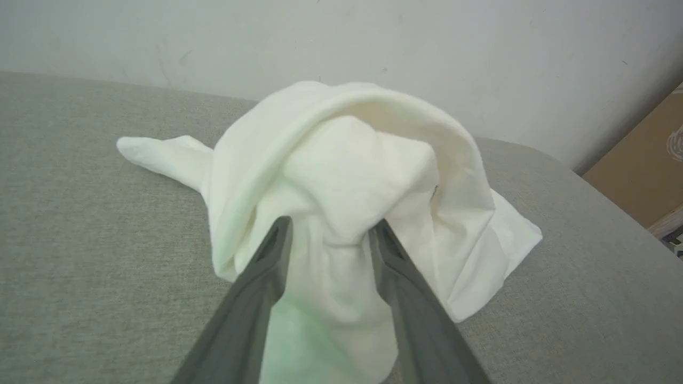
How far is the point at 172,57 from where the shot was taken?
415 millimetres

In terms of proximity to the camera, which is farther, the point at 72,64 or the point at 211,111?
the point at 72,64

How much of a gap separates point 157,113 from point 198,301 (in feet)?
0.680

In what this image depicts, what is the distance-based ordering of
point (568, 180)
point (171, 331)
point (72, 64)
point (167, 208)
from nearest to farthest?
point (171, 331), point (167, 208), point (72, 64), point (568, 180)

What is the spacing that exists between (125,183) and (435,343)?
205mm

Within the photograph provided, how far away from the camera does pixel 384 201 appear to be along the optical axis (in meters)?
0.095

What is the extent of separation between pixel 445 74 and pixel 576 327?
1.645 ft

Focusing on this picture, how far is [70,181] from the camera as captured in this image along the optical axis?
0.165 m

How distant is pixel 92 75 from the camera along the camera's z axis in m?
0.402

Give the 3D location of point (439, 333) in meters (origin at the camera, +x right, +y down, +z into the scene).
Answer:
(0.024, 0.035, 0.063)

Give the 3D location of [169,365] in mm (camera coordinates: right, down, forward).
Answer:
(-74, 78, 112)

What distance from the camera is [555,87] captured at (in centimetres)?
64.7

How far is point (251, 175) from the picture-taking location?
0.335ft

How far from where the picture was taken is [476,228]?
5.58 inches

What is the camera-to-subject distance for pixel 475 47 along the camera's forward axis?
521 mm

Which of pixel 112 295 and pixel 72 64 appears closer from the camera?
pixel 112 295

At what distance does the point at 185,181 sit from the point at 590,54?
0.890 meters

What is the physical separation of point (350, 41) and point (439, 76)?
212 millimetres

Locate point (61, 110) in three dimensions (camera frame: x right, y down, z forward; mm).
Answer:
(-245, -69, 221)

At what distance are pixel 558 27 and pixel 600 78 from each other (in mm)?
273

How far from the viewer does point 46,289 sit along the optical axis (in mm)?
117

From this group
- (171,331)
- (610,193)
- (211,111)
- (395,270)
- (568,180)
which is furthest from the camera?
(610,193)

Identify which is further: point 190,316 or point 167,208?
point 167,208
